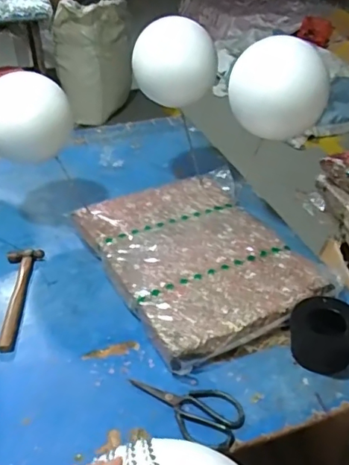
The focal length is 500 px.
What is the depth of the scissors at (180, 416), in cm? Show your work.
Edges: (129, 380), (244, 421)
Actual size across the line of sight ~ 18.5 cm
Size in pixels = sqrt((244 - 129)**2 + (421 - 380)**2) = 122 px
Depth = focal length * actual size / size in pixels = 500 * 18.5 / 122 = 75.8 cm
